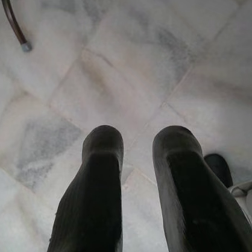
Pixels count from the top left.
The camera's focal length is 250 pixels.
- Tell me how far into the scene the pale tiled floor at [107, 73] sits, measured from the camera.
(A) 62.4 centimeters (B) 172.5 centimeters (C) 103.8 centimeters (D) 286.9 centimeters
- (A) 62.4 centimeters
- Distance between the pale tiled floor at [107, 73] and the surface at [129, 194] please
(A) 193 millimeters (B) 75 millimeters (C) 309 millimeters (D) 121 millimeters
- (C) 309 millimeters
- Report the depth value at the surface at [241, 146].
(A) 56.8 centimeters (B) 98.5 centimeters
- (A) 56.8 centimeters
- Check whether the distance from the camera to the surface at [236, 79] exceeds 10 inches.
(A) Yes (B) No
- (A) Yes
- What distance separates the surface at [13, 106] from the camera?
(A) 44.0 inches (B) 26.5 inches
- (B) 26.5 inches
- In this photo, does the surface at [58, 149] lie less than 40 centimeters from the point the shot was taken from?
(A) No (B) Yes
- (A) No
